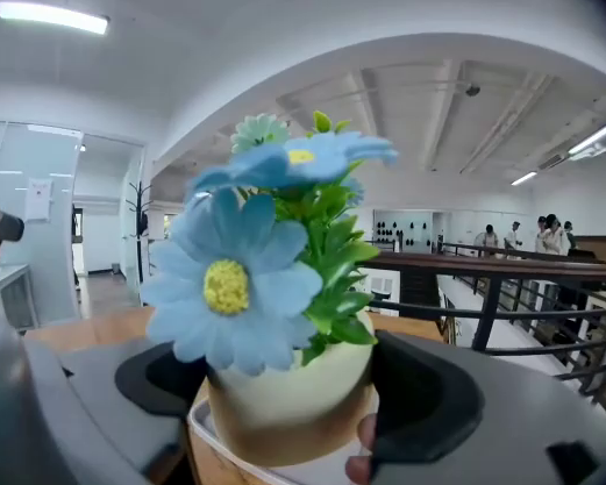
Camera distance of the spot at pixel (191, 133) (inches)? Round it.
62
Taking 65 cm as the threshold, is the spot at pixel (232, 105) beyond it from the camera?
Yes.
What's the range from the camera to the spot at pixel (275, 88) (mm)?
1126
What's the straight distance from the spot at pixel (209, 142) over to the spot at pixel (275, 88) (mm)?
3831
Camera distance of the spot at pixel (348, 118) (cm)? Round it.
365
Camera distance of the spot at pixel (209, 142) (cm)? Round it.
392
